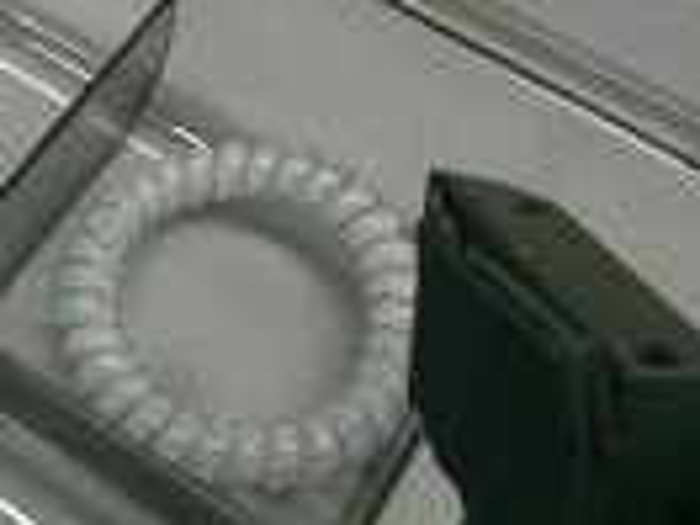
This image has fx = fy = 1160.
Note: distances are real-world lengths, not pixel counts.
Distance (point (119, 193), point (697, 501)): 10.6 cm.
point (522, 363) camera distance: 8.6 cm.
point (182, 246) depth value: 17.1 cm.
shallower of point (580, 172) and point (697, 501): Point (697, 501).
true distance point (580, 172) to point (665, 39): 3.5 cm.
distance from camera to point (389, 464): 15.3 cm.
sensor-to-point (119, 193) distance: 16.5 cm.
